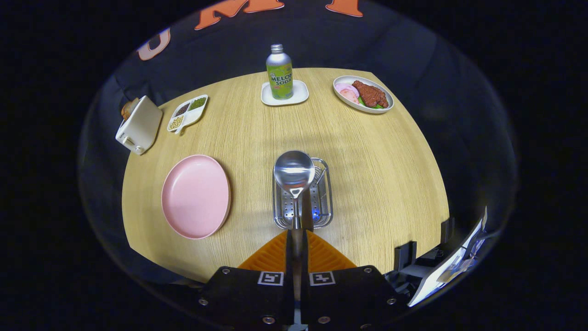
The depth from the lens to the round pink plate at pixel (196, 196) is 28.6 centimeters.
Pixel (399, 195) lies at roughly 27.9 centimeters from the camera.
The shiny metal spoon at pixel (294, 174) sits 15.7 centimeters from the camera.
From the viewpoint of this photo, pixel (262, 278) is 6.2 centimeters away.
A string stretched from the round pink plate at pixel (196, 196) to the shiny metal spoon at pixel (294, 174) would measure 27.0 centimeters.
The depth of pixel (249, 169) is 31.7 centimeters.
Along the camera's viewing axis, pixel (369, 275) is 5.9 centimeters out.
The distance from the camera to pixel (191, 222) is 26.1 centimeters.
